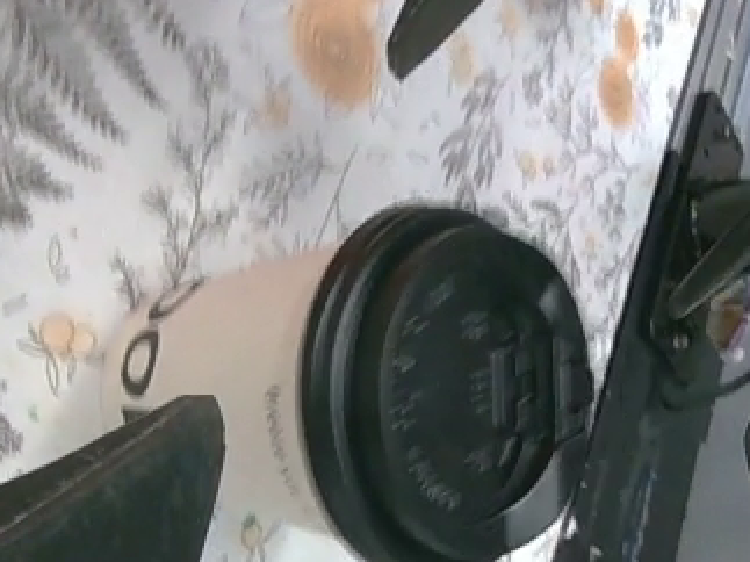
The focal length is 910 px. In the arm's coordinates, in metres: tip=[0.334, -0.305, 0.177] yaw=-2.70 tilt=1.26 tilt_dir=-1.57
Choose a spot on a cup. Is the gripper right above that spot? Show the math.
Cup: pixel (400, 377)
Going straight down, the gripper lands at: (19, 430)
Offset right in the image ≈ 0.021 m
Offset up in the image ≈ 0.010 m
Image right, in the arm's axes = (cos(yaw), sin(yaw)) = (cos(-2.70), sin(-2.70)) = (-0.904, -0.427)
Image up, in the arm's axes = (-sin(yaw), cos(yaw)) = (0.427, -0.904)
Move = offset right * image right + offset up * image up = 0.021 * (-0.904, -0.427) + 0.010 * (0.427, -0.904) = (-0.015, -0.018) m
New position = tip + move = (0.334, -0.305) + (-0.015, -0.018) = (0.319, -0.323) m
Distance to move = sqrt((-0.015)^2 + (-0.018)^2) = 0.023 m
Lined up (within 0.02 m)? 0.023 >= 0.02, so no
